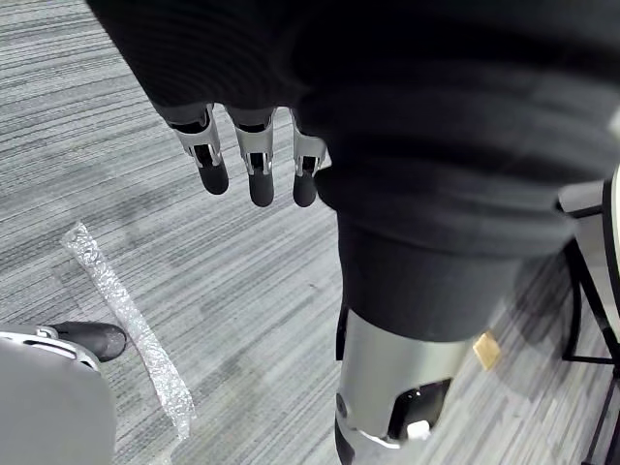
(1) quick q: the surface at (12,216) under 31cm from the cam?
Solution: No.
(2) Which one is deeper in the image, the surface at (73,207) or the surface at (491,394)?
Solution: The surface at (491,394).
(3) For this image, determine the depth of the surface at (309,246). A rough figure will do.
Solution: 72cm.
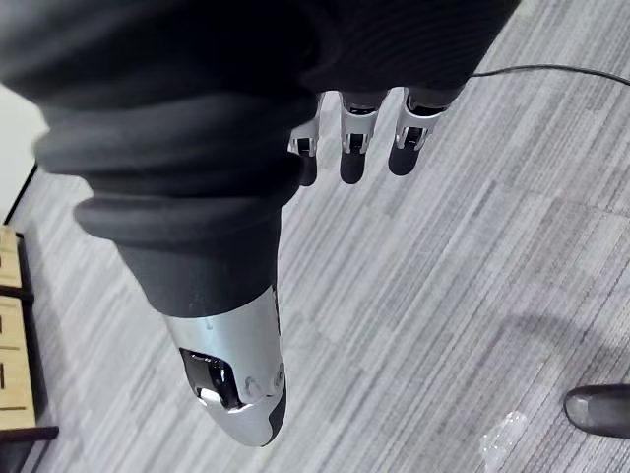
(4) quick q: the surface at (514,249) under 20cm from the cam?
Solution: No.
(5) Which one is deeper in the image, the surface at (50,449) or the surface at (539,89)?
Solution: The surface at (50,449).
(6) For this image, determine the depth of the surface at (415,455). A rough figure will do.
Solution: 54cm.
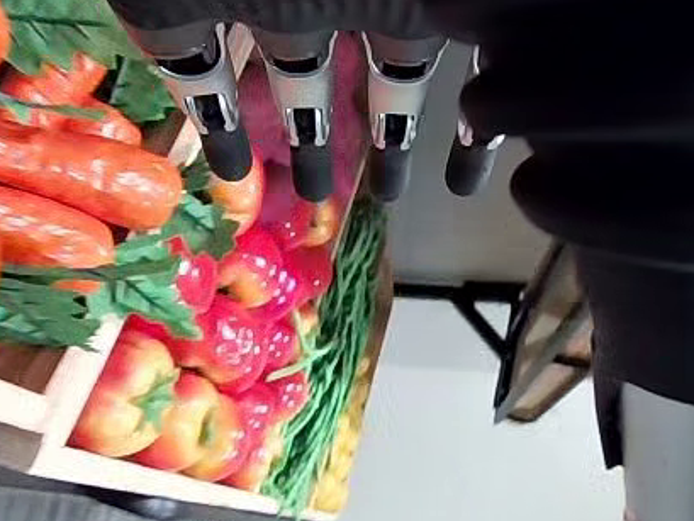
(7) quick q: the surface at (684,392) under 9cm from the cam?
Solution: Yes.
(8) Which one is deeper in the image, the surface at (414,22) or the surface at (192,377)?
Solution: The surface at (192,377).
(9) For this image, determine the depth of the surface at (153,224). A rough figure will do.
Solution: 26cm.
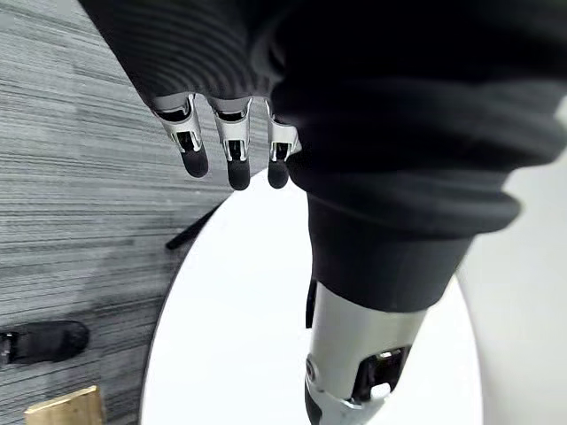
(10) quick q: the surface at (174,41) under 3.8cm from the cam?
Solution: No.
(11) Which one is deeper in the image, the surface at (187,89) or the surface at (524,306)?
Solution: The surface at (524,306).
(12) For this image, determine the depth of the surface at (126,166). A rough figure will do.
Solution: 65cm.
